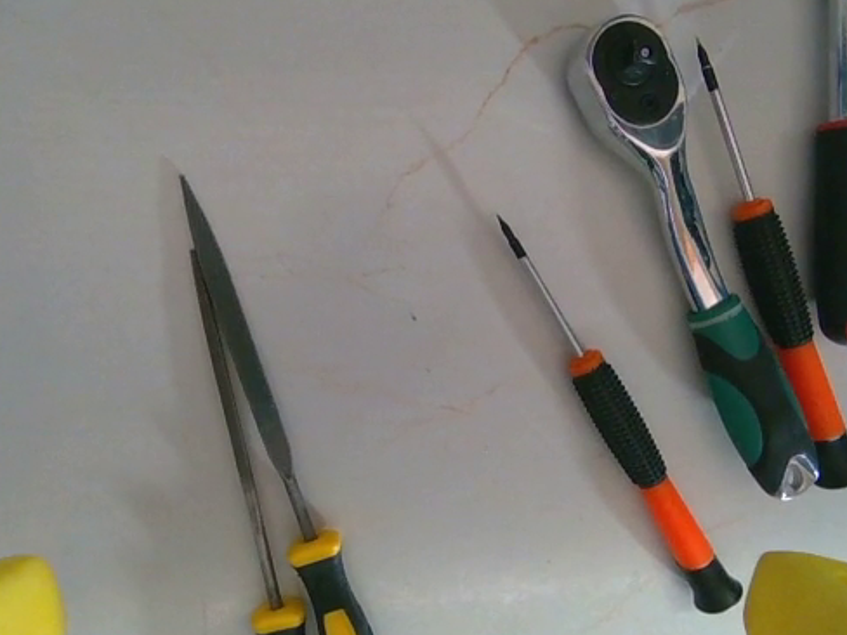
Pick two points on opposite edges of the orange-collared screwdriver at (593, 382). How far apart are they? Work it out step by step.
Real size ≈ 14.4 cm
Edge pixels: (498, 221), (725, 607)
Size in the image = √((725 - 498)² + (607 - 221)²) = 448 px
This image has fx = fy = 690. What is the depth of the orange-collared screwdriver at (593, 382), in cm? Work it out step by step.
Distance = focal length · real size / size in the image = 690 · 14.4 / 448 = 22.2 cm
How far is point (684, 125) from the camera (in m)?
0.190
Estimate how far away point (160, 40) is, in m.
0.189
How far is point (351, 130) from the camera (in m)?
0.196
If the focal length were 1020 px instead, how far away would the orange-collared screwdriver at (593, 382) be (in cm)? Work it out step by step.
Distance = focal length · real size / size in the image = 1020 · 14.4 / 448 = 32.8 cm
